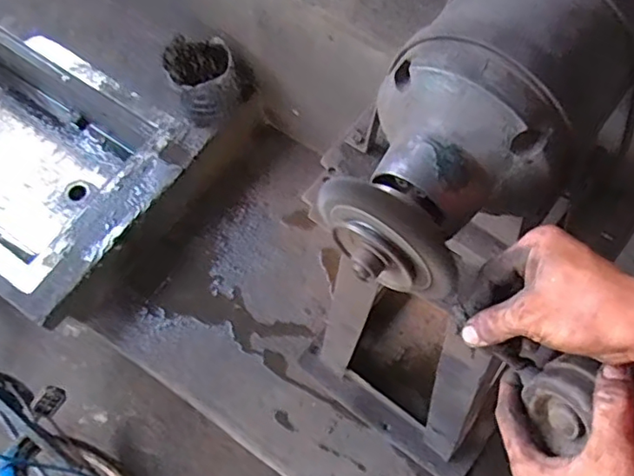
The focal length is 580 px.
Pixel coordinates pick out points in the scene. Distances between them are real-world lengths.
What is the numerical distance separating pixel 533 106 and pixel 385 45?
0.717 meters

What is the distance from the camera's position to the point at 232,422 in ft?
4.299

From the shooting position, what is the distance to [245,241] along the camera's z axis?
1504mm

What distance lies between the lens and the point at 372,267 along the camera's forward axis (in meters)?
0.421

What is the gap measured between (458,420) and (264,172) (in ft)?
2.911

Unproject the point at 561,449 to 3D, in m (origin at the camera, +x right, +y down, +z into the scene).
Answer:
(0.171, 0.148, 0.403)

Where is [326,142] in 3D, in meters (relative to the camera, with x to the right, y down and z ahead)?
(0.026, -0.249, 1.533)

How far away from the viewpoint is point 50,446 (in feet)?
6.059

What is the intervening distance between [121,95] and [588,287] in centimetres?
146.2

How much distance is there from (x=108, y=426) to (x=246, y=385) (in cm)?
105.9

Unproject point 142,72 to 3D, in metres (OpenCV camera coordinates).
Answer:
(-0.472, -0.449, 1.602)

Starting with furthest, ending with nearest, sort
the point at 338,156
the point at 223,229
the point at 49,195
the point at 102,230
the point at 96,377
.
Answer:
the point at 96,377 → the point at 49,195 → the point at 223,229 → the point at 102,230 → the point at 338,156

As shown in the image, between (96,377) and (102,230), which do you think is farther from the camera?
(96,377)

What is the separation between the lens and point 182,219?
1.492m

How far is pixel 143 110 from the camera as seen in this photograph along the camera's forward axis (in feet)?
5.044

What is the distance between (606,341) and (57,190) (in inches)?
66.16

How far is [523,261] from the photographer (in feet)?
1.288

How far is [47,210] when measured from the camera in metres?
1.691

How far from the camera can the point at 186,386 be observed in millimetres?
1357

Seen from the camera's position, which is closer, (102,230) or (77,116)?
(102,230)

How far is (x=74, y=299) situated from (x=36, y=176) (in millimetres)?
580

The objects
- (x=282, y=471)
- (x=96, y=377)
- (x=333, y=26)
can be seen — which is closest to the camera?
(x=333, y=26)

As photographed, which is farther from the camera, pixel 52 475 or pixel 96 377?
pixel 96 377
